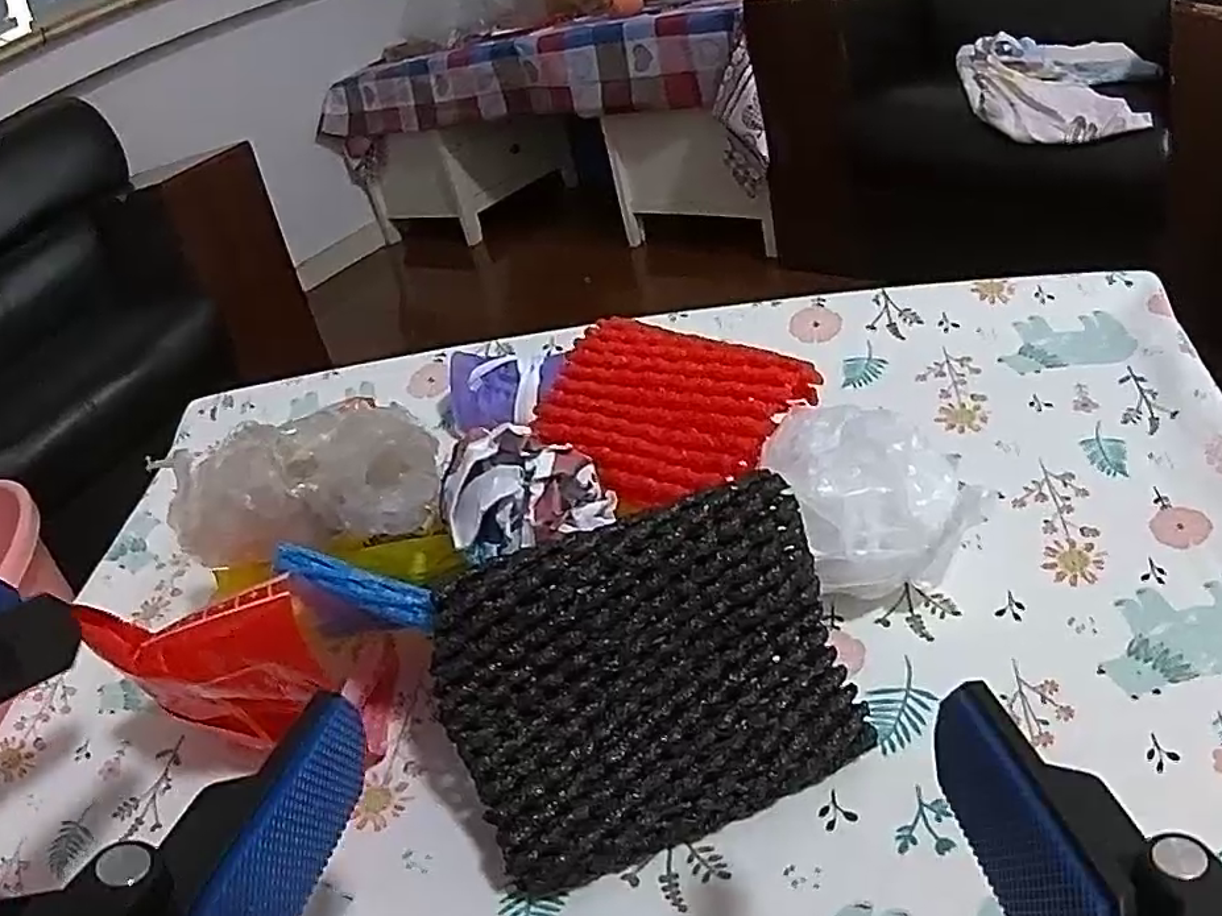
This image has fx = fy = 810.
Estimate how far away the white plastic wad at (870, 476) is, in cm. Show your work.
Physical size ≈ 5.5 cm
Opposite edges: (836, 404), (920, 581)
Apparent size = √((920 - 836)² + (581 - 404)²) = 196 px
Depth = focal length × physical size / apparent size = 810 × 5.5 / 196 = 22.7 cm
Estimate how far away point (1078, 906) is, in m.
0.07
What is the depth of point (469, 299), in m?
1.75
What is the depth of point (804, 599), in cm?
19.5
